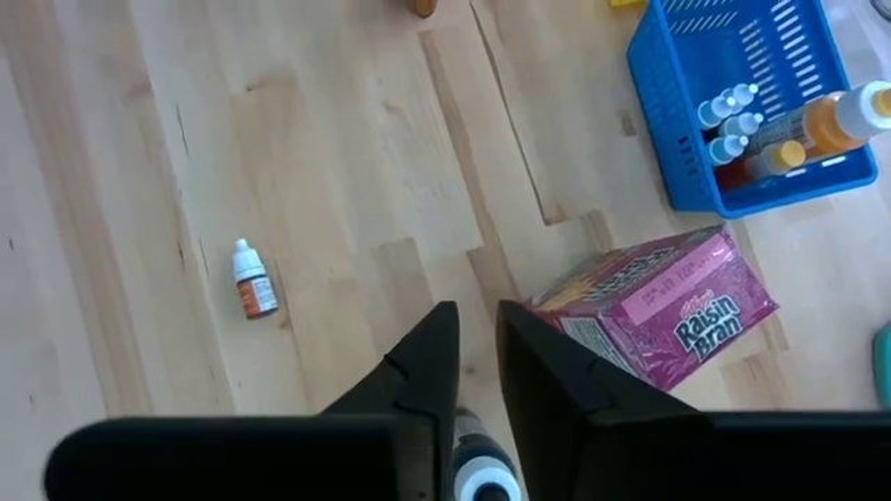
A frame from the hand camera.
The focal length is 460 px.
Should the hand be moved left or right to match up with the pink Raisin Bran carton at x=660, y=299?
right
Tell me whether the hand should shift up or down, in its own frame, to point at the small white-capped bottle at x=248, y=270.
down
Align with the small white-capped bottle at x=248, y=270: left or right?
left
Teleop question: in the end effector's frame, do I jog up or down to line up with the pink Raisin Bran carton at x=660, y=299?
down
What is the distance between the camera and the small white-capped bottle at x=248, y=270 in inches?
10.5
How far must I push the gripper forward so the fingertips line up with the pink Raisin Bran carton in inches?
2.6
